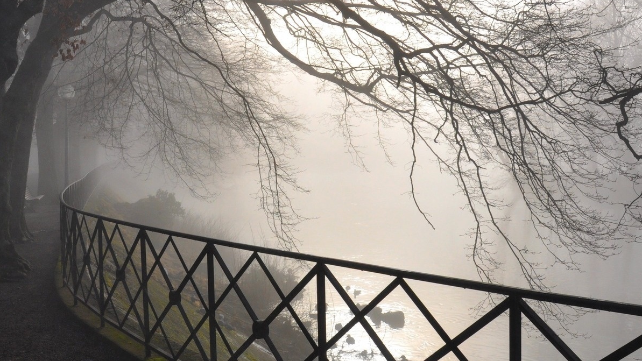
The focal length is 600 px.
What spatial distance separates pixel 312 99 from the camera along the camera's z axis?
45.6 feet

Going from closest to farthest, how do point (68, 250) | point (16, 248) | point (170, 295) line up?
point (170, 295), point (68, 250), point (16, 248)

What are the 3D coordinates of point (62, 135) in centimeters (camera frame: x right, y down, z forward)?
(-1268, -222, 2892)

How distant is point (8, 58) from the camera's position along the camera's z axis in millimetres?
8521

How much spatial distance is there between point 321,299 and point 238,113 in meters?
6.17

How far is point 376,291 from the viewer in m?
17.3

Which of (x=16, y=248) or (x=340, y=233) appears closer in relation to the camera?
(x=16, y=248)

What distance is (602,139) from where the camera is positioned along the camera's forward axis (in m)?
6.66

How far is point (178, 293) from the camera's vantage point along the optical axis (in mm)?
4915

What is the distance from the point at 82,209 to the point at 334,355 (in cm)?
744

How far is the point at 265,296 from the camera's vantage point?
44.2 ft

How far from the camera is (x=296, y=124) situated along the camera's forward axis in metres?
11.6

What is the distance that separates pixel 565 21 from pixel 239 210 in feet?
81.7

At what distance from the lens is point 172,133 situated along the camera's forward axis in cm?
1191

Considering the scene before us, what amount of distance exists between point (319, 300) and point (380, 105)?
4669mm

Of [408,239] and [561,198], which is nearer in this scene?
[561,198]

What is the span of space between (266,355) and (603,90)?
7.44m

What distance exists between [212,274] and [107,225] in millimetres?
11580

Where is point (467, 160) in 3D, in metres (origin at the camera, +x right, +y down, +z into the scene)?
(1.68, -0.24, 6.97)

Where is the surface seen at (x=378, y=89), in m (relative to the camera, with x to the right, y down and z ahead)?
(0.78, -1.25, 8.17)

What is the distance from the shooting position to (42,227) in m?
15.1

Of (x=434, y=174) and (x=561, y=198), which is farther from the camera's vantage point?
(x=434, y=174)

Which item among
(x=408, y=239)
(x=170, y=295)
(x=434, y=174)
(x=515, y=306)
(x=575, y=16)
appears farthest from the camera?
(x=434, y=174)
